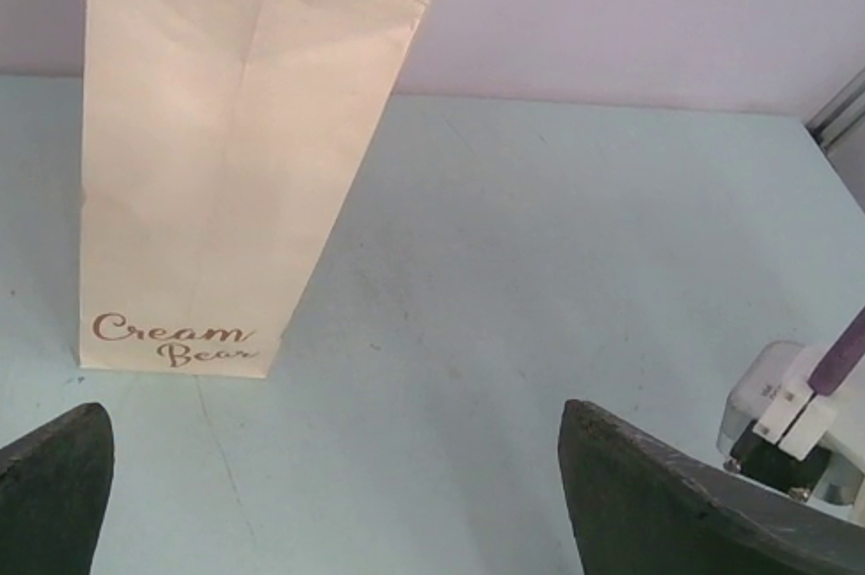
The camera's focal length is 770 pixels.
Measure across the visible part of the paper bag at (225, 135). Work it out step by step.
Physical size ≈ 11.4 cm
Edge pixels: (85, 132), (369, 139)
Size in the image = sqrt((369 - 85)^2 + (139 - 132)^2) = 284 px
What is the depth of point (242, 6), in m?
0.26
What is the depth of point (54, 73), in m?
0.56
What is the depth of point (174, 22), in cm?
26.6
